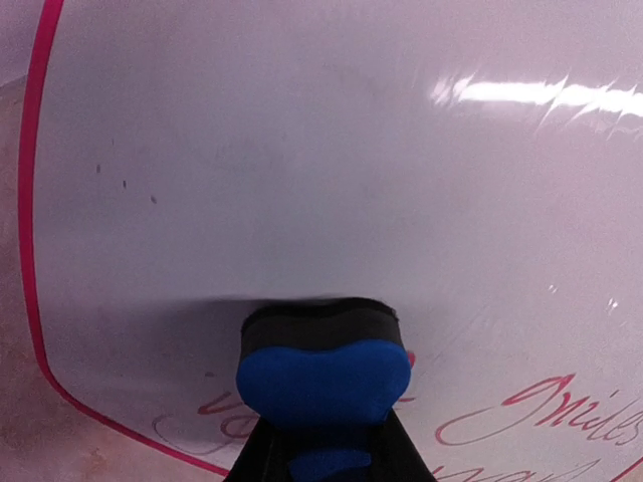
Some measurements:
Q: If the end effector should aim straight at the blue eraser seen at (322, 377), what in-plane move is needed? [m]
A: 0.001 meters left / 0.030 meters up.
